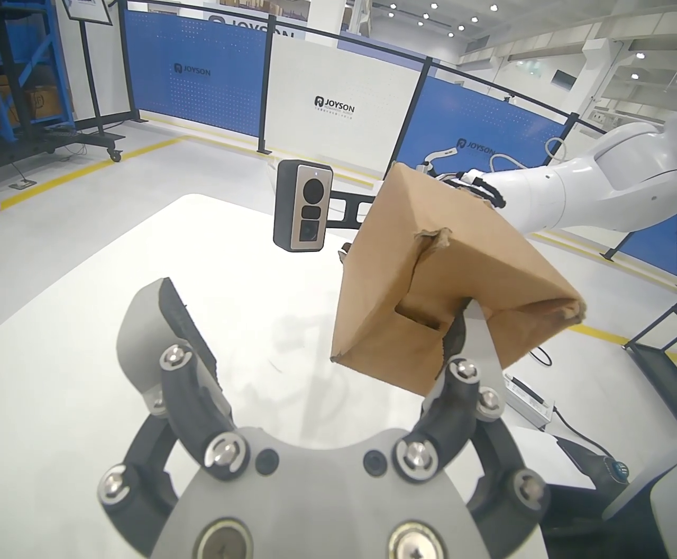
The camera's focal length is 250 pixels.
- Which of the counter @ (159,248) or the carton @ (448,263) is the shorter distance from the camera?
- the carton
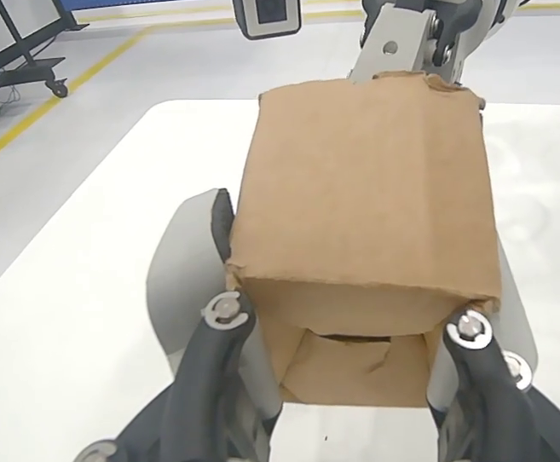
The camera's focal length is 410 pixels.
- Which of the spot at pixel (30,215) or the spot at pixel (448,176) is the shorter distance from the camera?
- the spot at pixel (448,176)
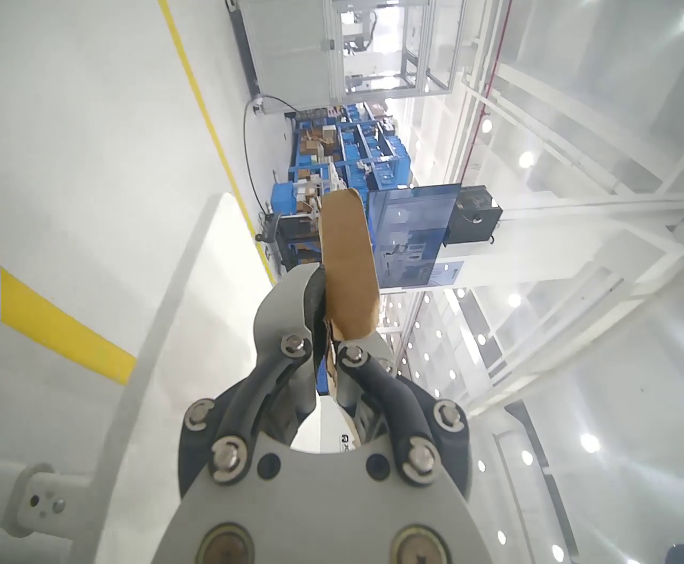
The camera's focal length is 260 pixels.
- Which of the spot at pixel (432,418) or the spot at pixel (272,51) is the shorter distance from the camera?
- the spot at pixel (432,418)
